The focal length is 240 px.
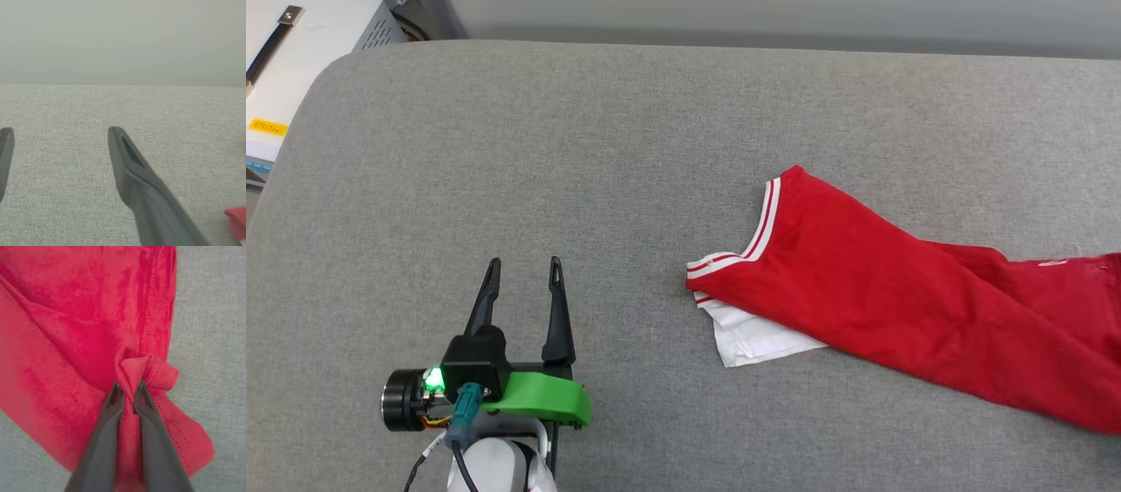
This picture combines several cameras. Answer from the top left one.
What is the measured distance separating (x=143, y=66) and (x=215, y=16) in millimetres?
182

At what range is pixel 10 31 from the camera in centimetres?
54.8

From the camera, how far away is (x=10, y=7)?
51.6 cm

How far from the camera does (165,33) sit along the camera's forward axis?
60.0cm

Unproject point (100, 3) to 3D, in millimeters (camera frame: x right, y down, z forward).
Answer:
(-49, -270, 541)

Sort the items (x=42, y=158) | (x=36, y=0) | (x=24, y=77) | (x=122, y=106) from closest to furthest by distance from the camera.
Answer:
(x=42, y=158) → (x=122, y=106) → (x=36, y=0) → (x=24, y=77)

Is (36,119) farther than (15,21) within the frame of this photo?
No

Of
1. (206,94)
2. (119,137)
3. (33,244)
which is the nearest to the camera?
(119,137)

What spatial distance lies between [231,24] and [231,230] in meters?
0.516

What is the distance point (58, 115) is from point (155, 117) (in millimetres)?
125

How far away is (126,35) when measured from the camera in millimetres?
592

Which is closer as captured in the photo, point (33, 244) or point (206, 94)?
point (33, 244)

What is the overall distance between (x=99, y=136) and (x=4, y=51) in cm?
45.6

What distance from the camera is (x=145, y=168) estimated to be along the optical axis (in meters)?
0.088

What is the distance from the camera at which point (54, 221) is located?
0.621 feet

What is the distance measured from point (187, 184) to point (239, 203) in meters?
0.042

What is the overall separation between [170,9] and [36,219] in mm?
532

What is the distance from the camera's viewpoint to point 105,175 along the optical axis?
23.6cm

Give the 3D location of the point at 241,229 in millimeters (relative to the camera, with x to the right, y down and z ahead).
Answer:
(83, 78, 203)

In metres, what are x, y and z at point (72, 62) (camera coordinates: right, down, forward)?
(-0.130, -0.160, 0.614)

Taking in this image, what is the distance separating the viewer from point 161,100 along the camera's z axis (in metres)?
0.378

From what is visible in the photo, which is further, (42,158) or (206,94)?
(206,94)

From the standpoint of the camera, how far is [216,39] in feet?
2.039
